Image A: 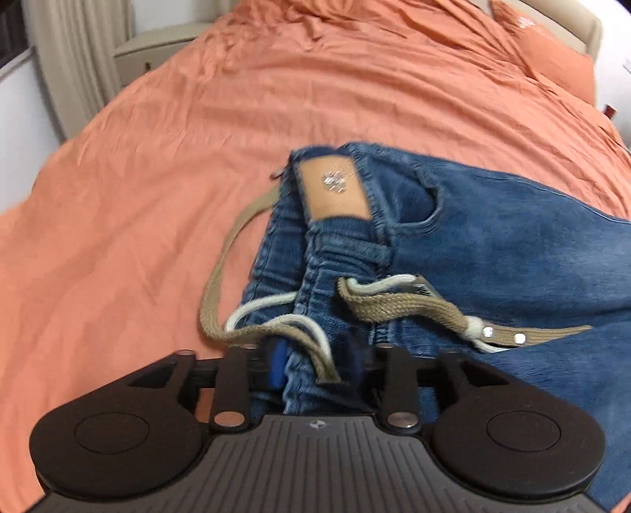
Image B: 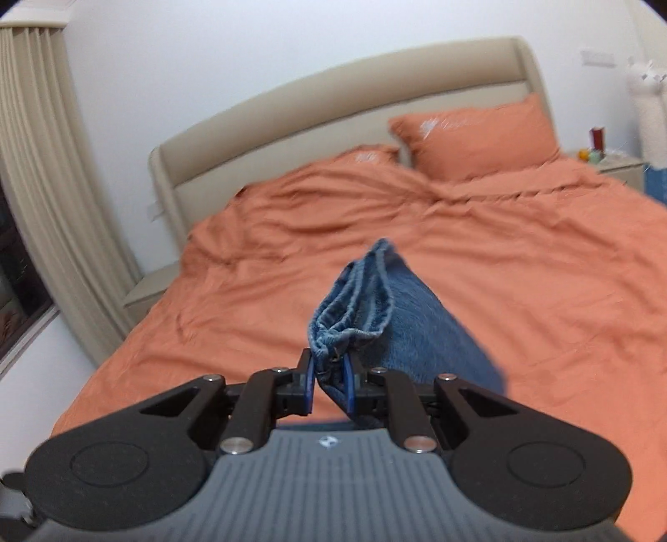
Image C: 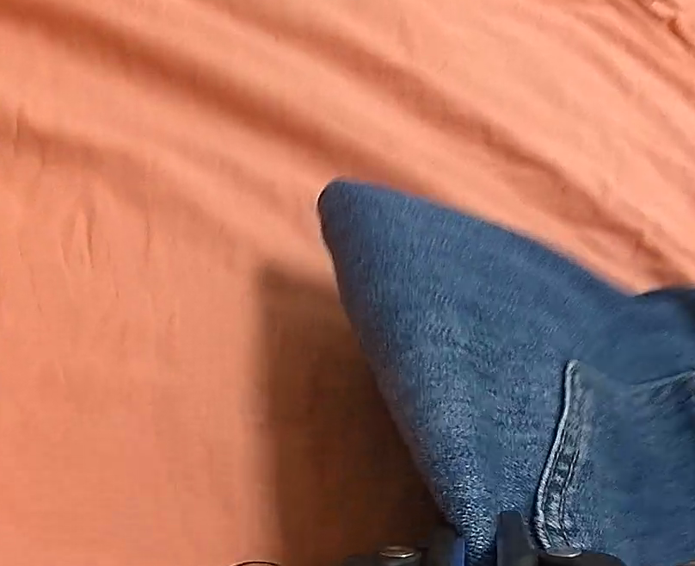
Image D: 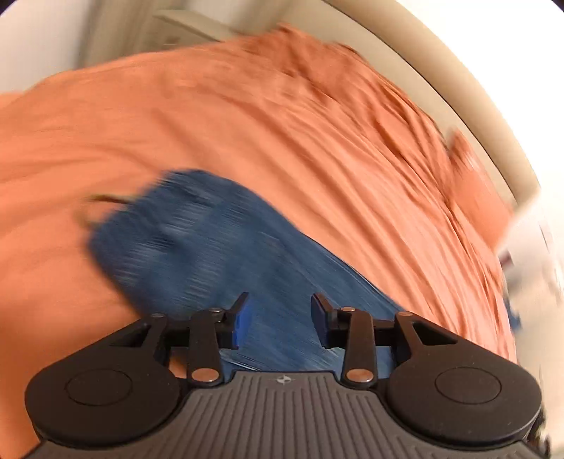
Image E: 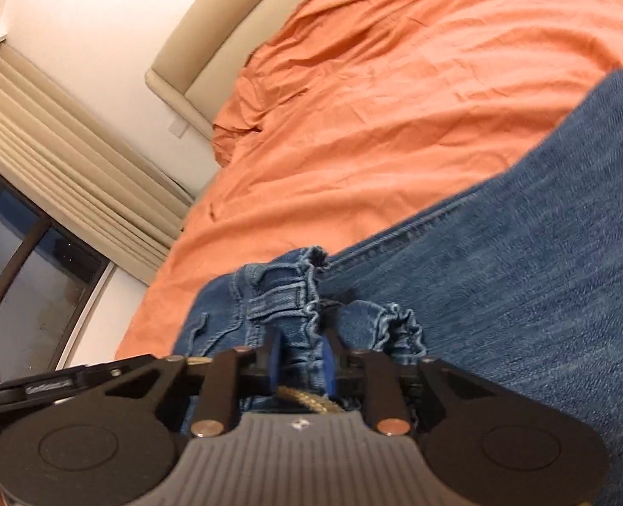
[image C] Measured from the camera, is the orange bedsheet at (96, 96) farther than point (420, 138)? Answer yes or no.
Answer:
No
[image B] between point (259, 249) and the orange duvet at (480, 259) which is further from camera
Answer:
Point (259, 249)
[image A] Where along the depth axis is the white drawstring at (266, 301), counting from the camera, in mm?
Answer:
161 mm
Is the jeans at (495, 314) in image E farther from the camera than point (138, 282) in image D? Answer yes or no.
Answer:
No
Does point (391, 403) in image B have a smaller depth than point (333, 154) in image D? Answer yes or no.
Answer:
Yes
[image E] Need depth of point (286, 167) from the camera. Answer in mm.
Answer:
463 mm
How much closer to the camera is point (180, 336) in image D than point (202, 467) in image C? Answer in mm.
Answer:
131 mm
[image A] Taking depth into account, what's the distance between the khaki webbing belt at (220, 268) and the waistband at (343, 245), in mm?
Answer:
78 mm
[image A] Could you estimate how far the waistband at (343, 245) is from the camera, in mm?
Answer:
182 mm
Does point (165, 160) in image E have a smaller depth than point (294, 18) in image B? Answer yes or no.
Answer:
No
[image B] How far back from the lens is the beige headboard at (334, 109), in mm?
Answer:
1174 mm
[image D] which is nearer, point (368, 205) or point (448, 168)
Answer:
Point (368, 205)
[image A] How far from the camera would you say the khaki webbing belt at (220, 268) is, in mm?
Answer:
180 mm
